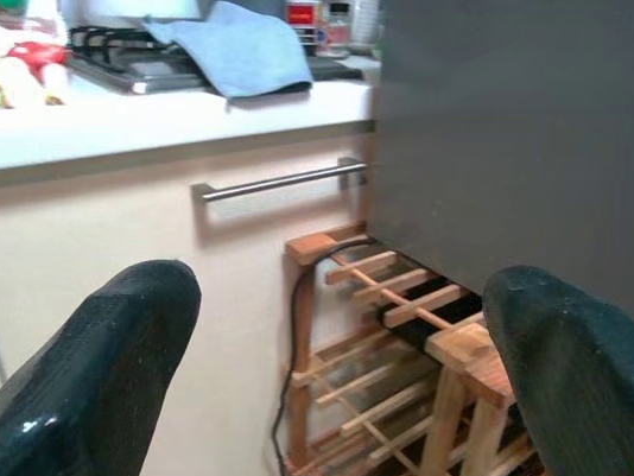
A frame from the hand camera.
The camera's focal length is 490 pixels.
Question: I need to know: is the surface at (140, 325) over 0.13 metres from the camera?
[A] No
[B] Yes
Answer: A

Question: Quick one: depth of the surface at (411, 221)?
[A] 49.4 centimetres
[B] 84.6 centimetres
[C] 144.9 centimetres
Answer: A

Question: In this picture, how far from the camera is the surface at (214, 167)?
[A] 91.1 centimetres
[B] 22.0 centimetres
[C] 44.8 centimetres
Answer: C

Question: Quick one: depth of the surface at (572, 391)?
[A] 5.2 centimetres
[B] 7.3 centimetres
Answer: B

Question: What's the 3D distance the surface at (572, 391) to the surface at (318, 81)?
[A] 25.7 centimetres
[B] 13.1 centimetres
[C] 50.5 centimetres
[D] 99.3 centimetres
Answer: C

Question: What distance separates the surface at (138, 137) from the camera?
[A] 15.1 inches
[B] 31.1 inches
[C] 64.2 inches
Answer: A

